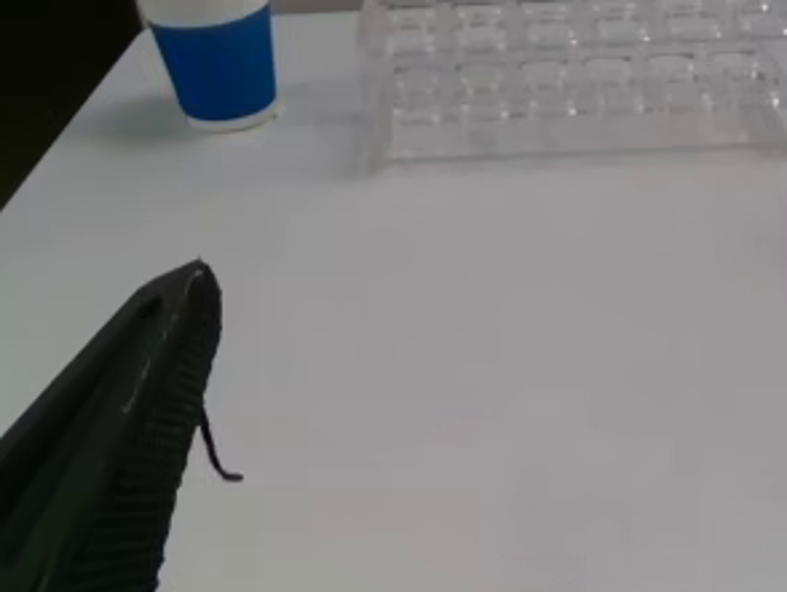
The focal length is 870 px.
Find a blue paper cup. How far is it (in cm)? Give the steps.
Pixel: (207, 20)
Endpoints: (155, 42), (270, 33)
Apparent size = √((270 − 155)² + (42 − 33)²) = 115 px
Real size ≈ 6.4 cm
Distance from the camera = focal length × real size / apparent size = 870 × 6.4 / 115 = 48.4 cm
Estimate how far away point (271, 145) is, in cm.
50.9
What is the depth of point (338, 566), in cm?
29.0
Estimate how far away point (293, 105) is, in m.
0.55
